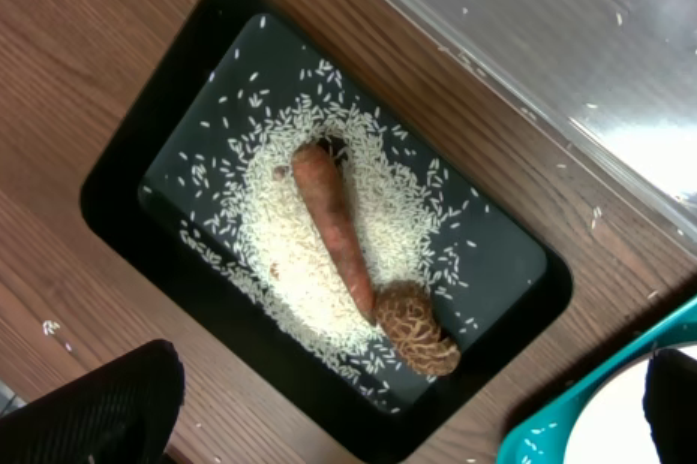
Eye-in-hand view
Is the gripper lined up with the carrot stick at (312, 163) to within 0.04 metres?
Nope
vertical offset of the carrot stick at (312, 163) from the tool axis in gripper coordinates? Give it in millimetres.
Move 40 millimetres down.
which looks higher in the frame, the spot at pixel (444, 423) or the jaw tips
The jaw tips are higher in the frame.
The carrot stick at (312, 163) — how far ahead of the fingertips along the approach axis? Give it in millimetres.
About 204 millimetres along the axis.
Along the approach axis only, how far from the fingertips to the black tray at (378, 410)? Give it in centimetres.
17.3 centimetres ahead.
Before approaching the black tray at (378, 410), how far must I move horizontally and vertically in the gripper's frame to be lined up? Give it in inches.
The gripper should go 1.0 inches to the left and 8.6 inches down.
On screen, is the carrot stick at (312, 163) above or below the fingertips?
The carrot stick at (312, 163) appears above the fingertips in the image.
